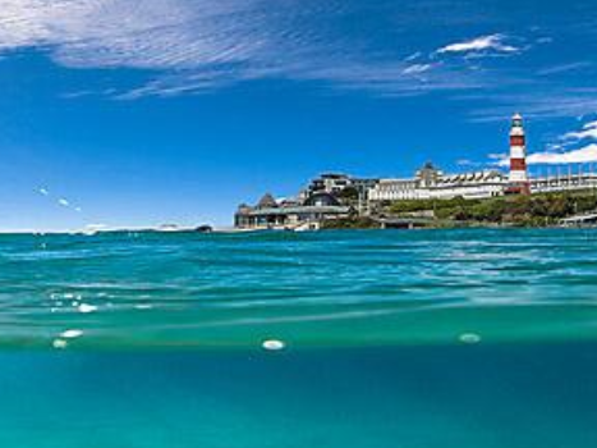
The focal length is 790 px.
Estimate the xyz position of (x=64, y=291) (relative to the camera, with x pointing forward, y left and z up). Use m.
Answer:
(15.88, 4.46, -1.30)

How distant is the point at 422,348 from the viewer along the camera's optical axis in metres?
15.6

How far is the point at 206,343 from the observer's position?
588 inches

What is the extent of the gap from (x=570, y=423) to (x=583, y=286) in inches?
177

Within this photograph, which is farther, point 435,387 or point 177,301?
point 435,387

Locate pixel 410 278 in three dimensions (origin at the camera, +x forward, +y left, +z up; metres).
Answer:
(15.20, -2.18, -1.05)

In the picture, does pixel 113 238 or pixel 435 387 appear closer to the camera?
pixel 435 387

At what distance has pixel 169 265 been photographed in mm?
17984

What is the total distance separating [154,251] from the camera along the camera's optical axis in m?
20.6

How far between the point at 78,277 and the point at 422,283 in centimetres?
738

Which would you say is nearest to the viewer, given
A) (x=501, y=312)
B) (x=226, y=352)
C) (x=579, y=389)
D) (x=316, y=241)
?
(x=501, y=312)

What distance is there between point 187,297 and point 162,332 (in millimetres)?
737

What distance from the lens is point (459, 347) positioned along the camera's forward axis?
604 inches

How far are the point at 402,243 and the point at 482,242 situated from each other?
17.8 feet

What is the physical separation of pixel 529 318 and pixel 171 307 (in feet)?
20.4

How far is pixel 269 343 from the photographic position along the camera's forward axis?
15.0m

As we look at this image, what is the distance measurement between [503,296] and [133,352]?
7.43m

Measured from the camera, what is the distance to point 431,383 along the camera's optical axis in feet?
62.6

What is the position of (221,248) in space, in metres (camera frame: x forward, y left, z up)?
(20.75, 1.94, -0.65)

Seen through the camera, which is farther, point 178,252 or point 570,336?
point 178,252

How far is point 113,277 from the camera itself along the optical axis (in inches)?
680

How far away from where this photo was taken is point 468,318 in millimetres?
13311

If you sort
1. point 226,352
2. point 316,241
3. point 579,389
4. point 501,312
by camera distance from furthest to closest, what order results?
point 316,241, point 579,389, point 226,352, point 501,312
